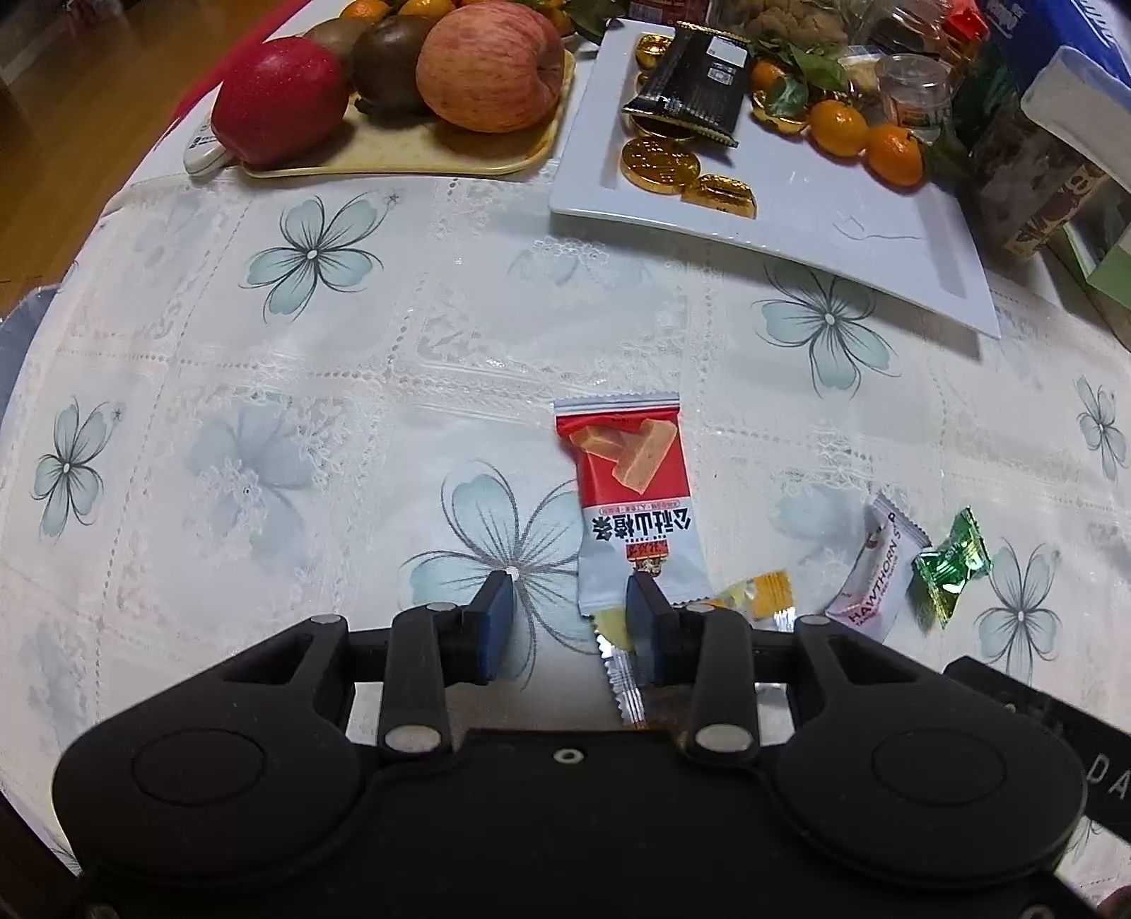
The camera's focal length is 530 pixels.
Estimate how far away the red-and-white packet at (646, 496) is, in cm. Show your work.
Physical size ≈ 4.1 cm
Opposite edges: (581, 507), (690, 489)
Size in pixels = sqrt((690 - 581)^2 + (507 - 489)^2) = 110 px
Depth = focal length * physical size / size in pixels = 530 * 4.1 / 110 = 19.8 cm
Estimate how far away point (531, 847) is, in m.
0.044
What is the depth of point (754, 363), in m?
0.216
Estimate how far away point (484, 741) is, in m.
0.061
